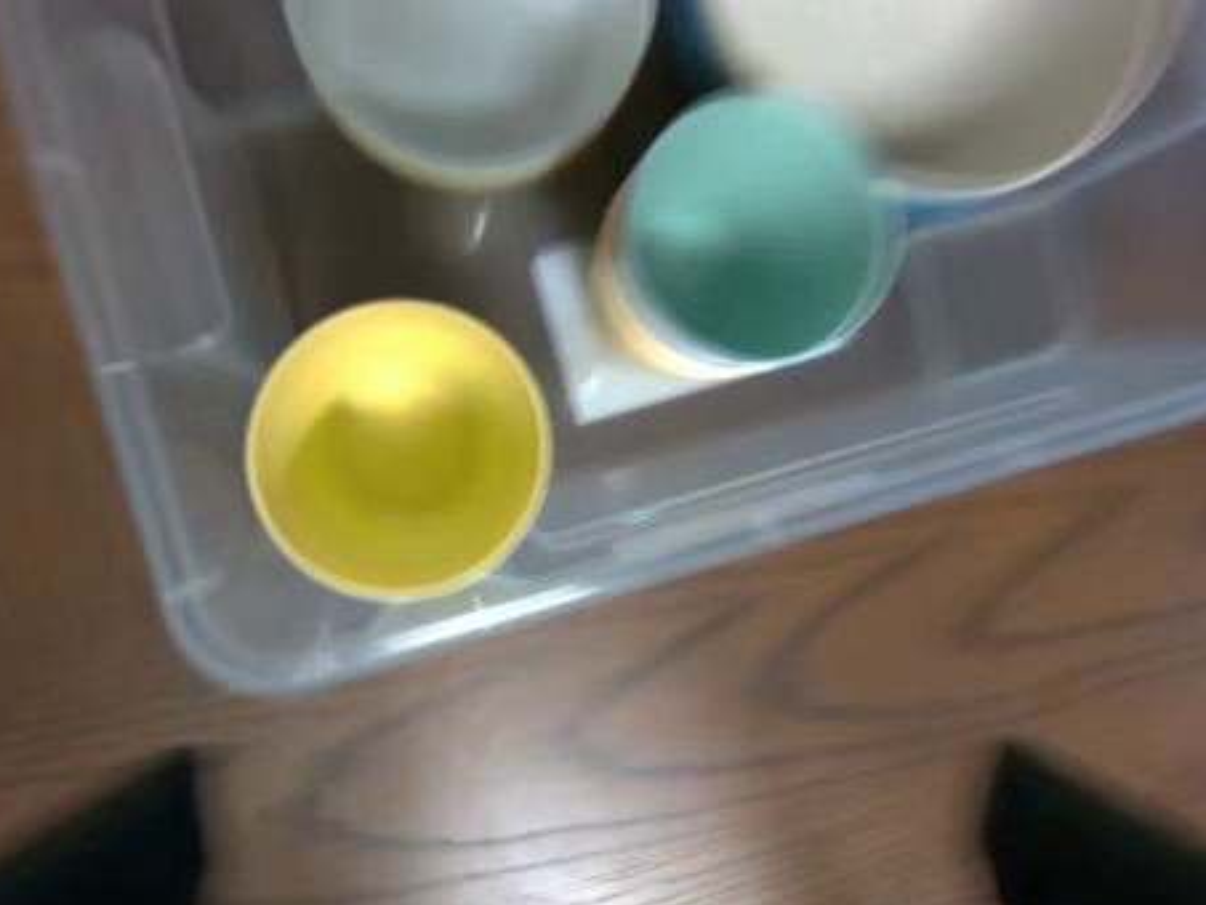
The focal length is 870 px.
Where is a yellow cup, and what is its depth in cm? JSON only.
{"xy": [400, 427], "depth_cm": 24.8}
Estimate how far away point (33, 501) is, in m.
0.322
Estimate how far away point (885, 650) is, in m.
0.383
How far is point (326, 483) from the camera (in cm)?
23.4
